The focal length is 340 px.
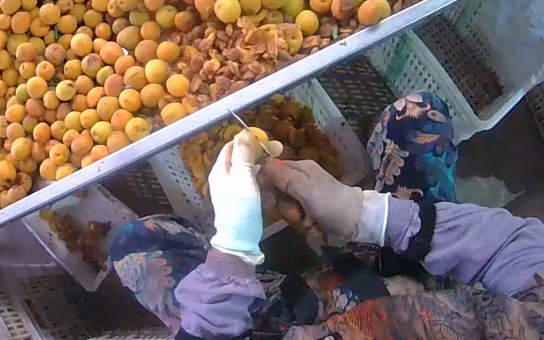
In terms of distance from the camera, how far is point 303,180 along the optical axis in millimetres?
362

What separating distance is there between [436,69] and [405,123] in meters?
0.32

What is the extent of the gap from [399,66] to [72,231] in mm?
1030

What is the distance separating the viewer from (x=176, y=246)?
0.45 meters

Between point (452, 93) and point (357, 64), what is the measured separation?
34.0cm

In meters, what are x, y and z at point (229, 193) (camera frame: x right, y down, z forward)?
(-0.046, 0.025, 0.365)

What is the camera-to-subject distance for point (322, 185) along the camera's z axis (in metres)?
0.36

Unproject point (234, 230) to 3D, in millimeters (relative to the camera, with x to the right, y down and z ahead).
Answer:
(-39, 65, 358)

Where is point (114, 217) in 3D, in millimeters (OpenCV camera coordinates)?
(-433, 143, 870)

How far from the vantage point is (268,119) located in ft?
2.65

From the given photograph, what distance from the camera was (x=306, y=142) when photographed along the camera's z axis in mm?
763

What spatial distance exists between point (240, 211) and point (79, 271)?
72.6 cm

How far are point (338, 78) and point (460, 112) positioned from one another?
0.39 metres

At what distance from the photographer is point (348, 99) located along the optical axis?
0.92 meters

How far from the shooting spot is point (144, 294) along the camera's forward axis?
0.42 m

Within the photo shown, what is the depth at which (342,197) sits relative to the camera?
361 mm

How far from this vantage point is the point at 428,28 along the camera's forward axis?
0.89 m

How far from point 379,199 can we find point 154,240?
0.949ft
